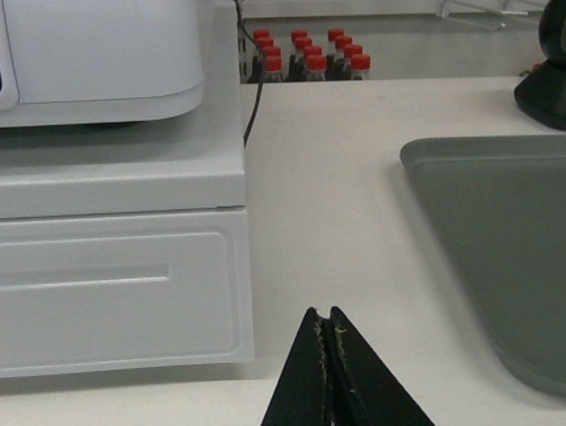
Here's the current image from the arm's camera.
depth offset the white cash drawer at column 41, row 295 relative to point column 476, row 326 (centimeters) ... -7.0
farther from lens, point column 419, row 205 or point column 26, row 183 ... point column 419, row 205
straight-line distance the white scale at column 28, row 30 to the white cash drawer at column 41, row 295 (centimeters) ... 10.0
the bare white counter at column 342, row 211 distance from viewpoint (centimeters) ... 38.6
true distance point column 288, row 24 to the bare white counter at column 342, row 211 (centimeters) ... 81.3
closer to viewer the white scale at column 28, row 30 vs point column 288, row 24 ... white scale at column 28, row 30
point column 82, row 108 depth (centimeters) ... 18.5
